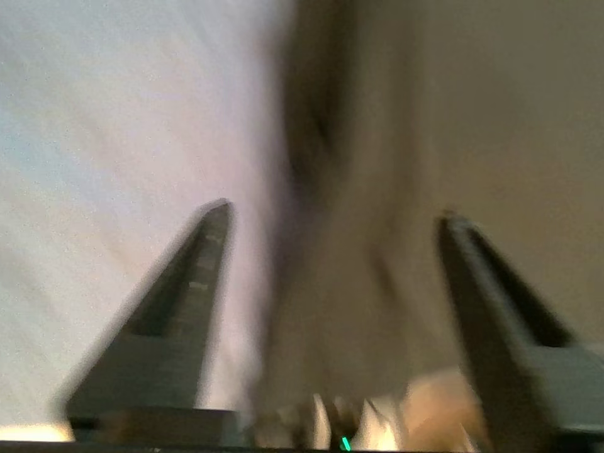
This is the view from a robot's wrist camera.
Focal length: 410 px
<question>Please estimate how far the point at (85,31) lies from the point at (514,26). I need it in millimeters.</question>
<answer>216 millimeters</answer>
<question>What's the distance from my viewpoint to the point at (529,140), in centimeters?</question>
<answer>26.6 centimeters</answer>
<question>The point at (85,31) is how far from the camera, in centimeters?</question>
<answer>14.6 centimeters</answer>
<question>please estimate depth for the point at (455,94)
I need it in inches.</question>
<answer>9.1 inches</answer>
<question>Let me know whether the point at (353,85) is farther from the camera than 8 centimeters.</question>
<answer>yes</answer>
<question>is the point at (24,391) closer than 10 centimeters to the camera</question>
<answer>no</answer>
